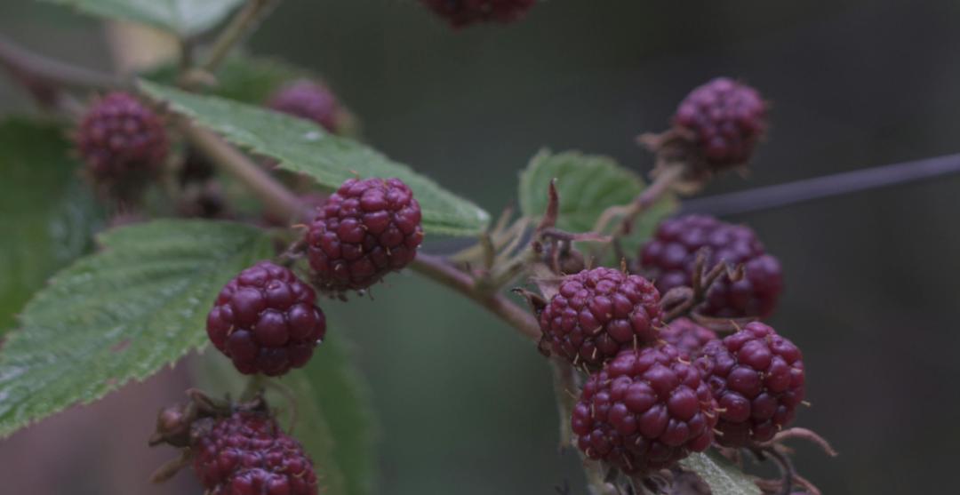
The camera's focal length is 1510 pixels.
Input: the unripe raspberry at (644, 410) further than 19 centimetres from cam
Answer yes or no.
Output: No
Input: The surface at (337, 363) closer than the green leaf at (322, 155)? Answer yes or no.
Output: No
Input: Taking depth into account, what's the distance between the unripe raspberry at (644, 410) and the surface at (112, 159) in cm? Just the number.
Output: 10.4
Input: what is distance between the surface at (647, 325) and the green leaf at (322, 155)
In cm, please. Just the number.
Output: 5.5
